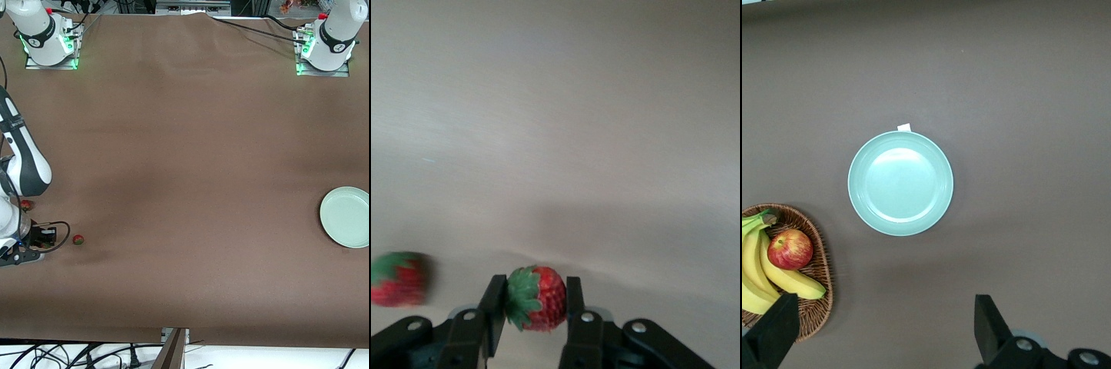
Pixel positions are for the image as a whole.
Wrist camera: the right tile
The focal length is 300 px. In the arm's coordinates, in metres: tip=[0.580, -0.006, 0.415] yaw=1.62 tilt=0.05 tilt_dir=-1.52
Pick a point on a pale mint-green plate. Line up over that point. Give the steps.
Pale mint-green plate: at (900, 183)
Where the gripper would land: (912, 200)
Gap right in the image ~ -0.022 m
Gap up in the image ~ 0.034 m
Image right, in the arm's axes = (cos(yaw), sin(yaw)) = (cos(1.62), sin(1.62)) = (-0.049, 0.999)
Image up, in the arm's axes = (-sin(yaw), cos(yaw)) = (-0.999, -0.049)
Move = gap right * image right + gap up * image up = -0.022 * (-0.049, 0.999) + 0.034 * (-0.999, -0.049) = (-0.033, -0.024) m
New position = tip + move = (0.580, -0.006) + (-0.033, -0.024) = (0.547, -0.030) m
Distance to move = sqrt((-0.033)**2 + (-0.024)**2) = 0.041 m
Lined up before moving (within 0.02 m)? 0.041 >= 0.02, so no
